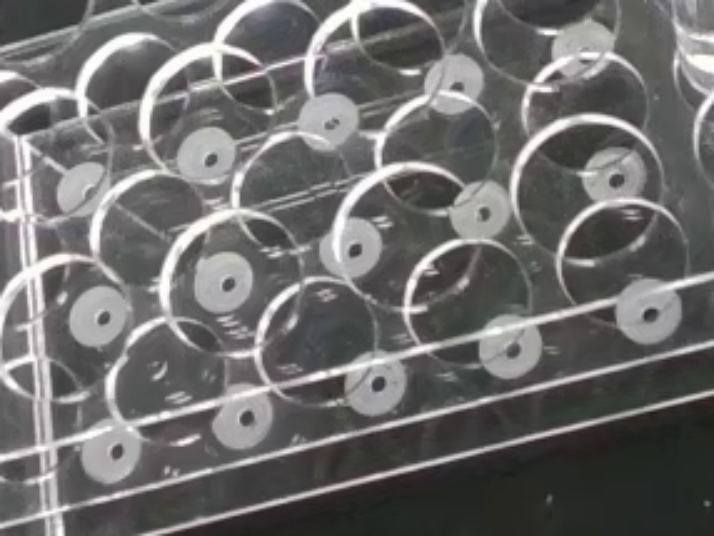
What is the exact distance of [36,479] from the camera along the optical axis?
0.858ft

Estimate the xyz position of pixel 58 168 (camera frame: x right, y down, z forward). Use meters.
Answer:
(-0.054, -0.018, 0.284)

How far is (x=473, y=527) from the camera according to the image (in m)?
0.253

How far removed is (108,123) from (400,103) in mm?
54

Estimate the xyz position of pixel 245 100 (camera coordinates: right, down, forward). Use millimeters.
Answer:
(-20, -30, 278)

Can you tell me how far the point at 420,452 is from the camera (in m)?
0.258

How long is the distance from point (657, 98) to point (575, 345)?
0.045m

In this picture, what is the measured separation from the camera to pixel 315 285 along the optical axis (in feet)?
0.880

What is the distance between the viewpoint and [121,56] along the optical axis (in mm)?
272

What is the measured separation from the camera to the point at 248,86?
0.913 ft

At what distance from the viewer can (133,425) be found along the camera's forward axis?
0.889 ft

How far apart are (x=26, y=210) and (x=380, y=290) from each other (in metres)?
0.067

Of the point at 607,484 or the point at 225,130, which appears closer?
the point at 607,484

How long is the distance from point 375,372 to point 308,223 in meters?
0.030

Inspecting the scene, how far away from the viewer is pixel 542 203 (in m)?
0.260

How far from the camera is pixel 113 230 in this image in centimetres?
27.9

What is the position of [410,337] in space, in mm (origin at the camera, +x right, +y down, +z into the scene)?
(9, 12, 262)

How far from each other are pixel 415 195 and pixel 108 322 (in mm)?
59
